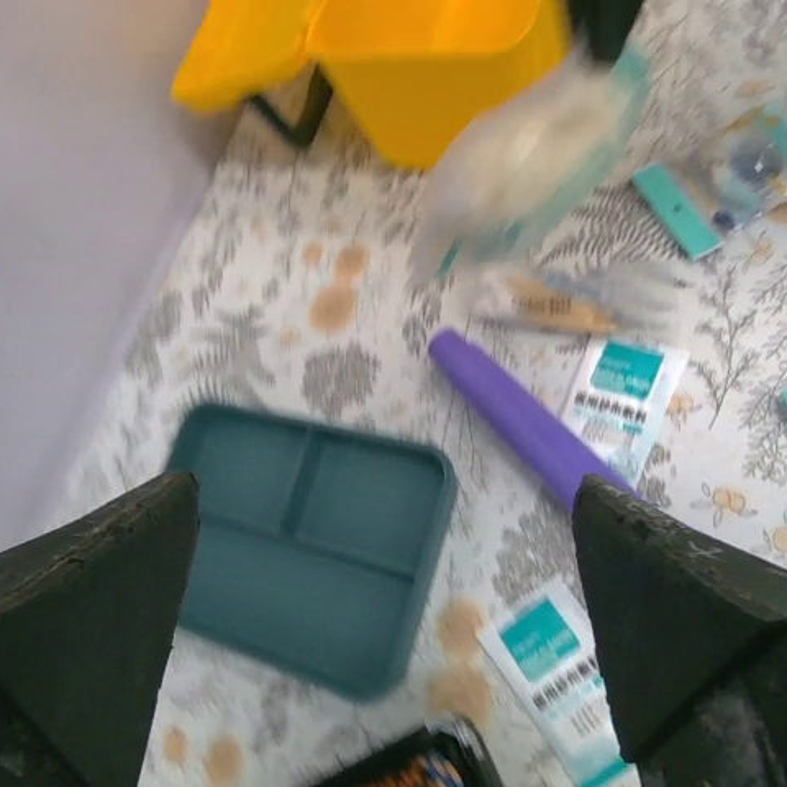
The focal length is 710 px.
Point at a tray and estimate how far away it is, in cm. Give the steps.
Pixel: (325, 495)
Opposite edges: (263, 659), (326, 427)
Apparent span = sqrt((326 - 263)^2 + (659 - 427)^2) = 240 px
Actual span ≈ 15.8 cm
Distance = focal length * actual span / apparent span = 710 * 15.8 / 240 = 46.7 cm
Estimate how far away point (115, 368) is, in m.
0.60
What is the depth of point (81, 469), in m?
0.58
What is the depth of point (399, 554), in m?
0.44
